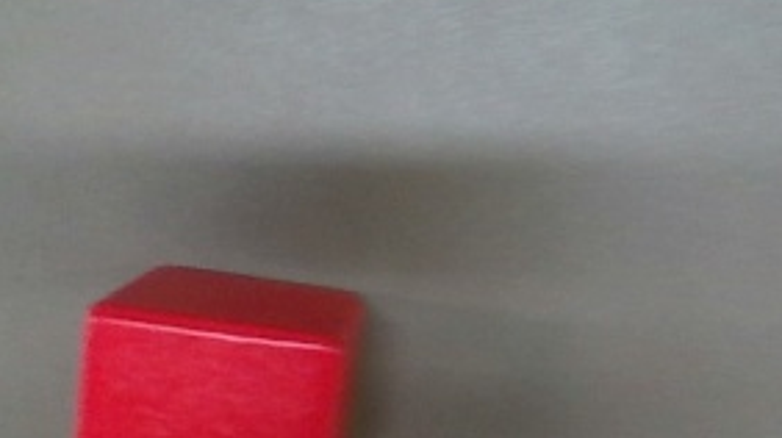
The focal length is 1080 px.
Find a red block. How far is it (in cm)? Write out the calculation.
Position in the image: (214, 372)
Edge pixels: (81, 397), (341, 436)
Apparent size = √((341 - 81)² + (436 - 397)²) = 263 px
Physical size ≈ 5.0 cm
Depth = focal length × physical size / apparent size = 1080 × 5.0 / 263 = 20.5 cm
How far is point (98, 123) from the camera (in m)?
0.247
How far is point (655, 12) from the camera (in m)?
0.243
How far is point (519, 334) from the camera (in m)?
0.256
